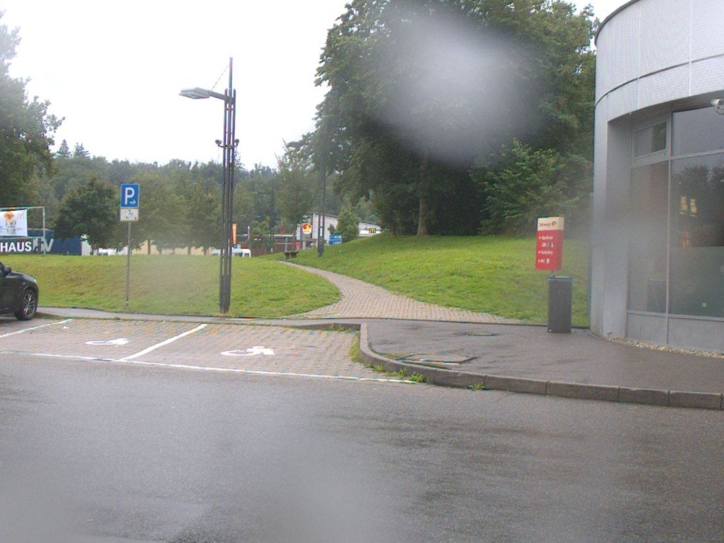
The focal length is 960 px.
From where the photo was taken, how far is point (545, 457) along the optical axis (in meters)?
7.58

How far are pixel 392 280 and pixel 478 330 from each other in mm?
12323

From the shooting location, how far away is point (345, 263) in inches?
1560

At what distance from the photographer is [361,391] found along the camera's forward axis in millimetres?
10848

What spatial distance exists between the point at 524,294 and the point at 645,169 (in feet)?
35.5

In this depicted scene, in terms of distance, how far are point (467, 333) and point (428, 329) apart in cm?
81

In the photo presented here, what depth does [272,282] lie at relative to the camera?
26609 millimetres

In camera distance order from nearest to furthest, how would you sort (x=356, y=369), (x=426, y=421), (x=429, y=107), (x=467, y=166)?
(x=426, y=421) → (x=356, y=369) → (x=429, y=107) → (x=467, y=166)

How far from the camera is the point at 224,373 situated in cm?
1272

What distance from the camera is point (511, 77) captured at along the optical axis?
135ft

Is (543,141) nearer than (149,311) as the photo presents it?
No

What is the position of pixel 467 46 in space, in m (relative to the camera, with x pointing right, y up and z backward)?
(4.53, 9.23, -41.65)

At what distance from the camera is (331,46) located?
44.0 meters

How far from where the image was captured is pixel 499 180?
42558mm

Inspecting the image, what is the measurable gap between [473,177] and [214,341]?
2768cm

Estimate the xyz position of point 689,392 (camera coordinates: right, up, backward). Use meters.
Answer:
(3.39, -1.19, -10.25)

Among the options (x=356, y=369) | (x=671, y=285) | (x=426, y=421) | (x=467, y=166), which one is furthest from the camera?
(x=467, y=166)

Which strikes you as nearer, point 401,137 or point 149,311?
point 149,311

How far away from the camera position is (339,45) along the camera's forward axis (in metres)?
41.4

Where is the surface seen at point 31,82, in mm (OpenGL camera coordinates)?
(-21512, 11739, -61450)

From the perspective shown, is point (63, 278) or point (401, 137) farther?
point (401, 137)

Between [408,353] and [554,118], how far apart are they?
30.2 metres

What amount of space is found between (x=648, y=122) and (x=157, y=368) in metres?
9.19
